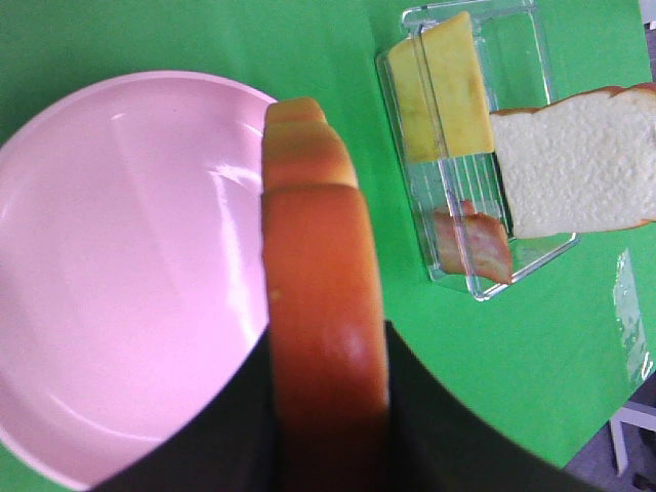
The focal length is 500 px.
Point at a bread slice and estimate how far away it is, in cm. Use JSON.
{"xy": [577, 156], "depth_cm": 36.5}
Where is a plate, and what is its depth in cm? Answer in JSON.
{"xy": [133, 299], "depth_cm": 26.0}
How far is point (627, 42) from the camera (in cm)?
53.7
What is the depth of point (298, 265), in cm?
7.8
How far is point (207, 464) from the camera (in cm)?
6.5
